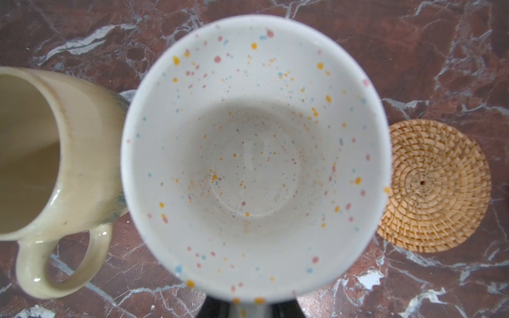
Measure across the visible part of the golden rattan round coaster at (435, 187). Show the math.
True size ~ 10.4 cm
Edge pixels: (428, 252), (444, 123)
Size in the image = sqrt((444 - 428)**2 + (252 - 123)**2) = 130 px
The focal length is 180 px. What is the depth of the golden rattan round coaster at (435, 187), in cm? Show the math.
Distance from the camera = focal length * true size / size in the image = 180 * 10.4 / 130 = 14.4 cm
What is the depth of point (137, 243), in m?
0.186
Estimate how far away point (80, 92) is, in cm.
10.4
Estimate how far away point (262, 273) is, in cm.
6.5
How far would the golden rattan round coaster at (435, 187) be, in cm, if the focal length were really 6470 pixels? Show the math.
Distance from the camera = focal length * true size / size in the image = 6470 * 10.4 / 130 = 517.6 cm
